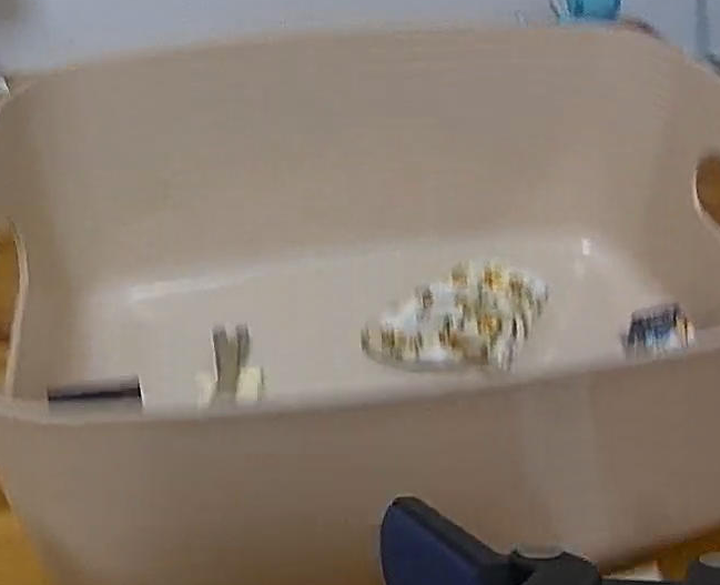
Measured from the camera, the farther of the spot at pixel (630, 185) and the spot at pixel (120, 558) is the spot at pixel (630, 185).
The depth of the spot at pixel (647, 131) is 37 centimeters.
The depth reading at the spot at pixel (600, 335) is 37 centimeters.
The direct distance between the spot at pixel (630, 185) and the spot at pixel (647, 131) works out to 3 centimeters.
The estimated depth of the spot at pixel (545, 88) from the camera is 37 centimeters.
